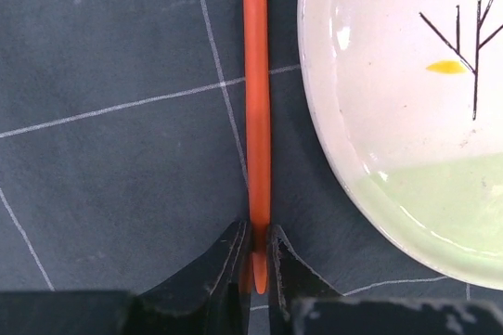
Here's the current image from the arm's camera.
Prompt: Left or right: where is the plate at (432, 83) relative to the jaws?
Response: Right

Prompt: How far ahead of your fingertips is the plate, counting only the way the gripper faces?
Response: 0.026 m

